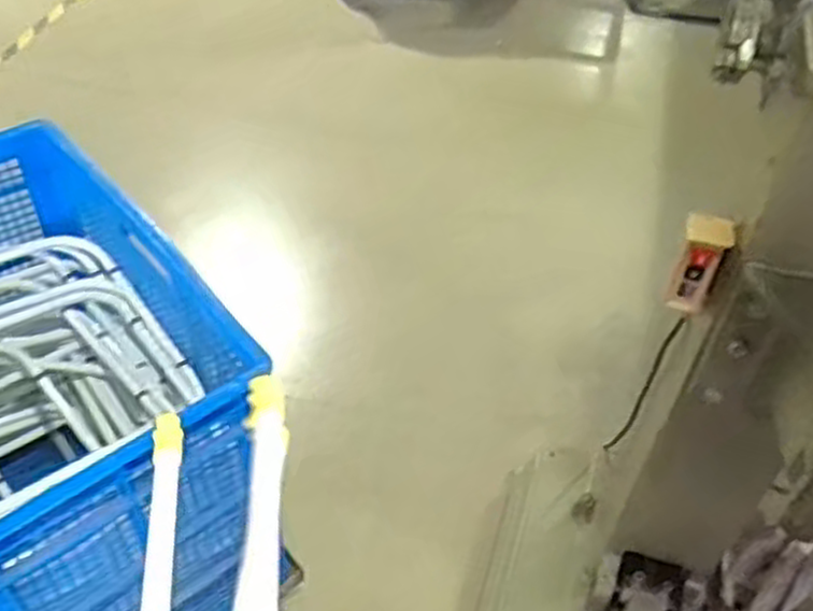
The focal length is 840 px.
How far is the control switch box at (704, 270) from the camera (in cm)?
96.3
